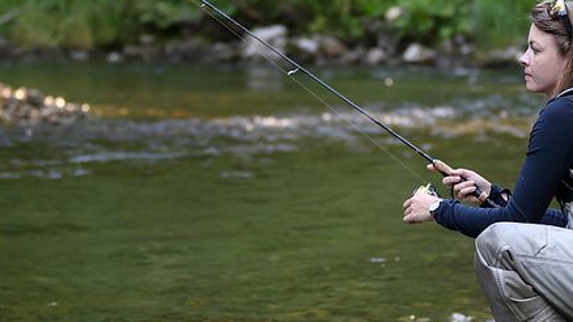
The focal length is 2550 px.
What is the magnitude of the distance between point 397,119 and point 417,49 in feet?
35.6

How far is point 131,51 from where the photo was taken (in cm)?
3774

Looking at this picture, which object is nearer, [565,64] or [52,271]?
[565,64]

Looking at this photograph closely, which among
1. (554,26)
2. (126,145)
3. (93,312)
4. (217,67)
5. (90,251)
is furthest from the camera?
(217,67)

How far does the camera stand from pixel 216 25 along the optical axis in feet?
125

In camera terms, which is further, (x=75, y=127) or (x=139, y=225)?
(x=75, y=127)

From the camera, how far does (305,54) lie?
1381 inches

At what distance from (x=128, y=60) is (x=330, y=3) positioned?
3.38 m

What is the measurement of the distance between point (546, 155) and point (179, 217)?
29.6 ft

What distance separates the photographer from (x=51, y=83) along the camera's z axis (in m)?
30.5

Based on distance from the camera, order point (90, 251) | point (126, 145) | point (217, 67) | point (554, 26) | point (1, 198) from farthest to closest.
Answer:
point (217, 67) → point (126, 145) → point (1, 198) → point (90, 251) → point (554, 26)

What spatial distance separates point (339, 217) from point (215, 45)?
72.0 feet

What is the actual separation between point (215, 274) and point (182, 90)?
54.2ft

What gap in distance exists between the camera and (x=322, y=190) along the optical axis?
17.5 meters

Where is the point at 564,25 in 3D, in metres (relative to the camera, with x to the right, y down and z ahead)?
(0.77, -0.37, 7.05)

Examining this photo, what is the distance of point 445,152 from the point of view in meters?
20.6

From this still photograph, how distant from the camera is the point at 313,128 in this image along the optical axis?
23.3 m

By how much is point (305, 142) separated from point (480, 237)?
589 inches

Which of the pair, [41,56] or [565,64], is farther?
[41,56]

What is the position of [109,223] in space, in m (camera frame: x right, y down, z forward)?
(-1.07, 0.38, 15.47)

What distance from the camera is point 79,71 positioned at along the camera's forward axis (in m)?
33.9

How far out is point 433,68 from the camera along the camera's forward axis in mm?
33436

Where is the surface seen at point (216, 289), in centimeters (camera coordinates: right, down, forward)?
(-33, 61, 1214)
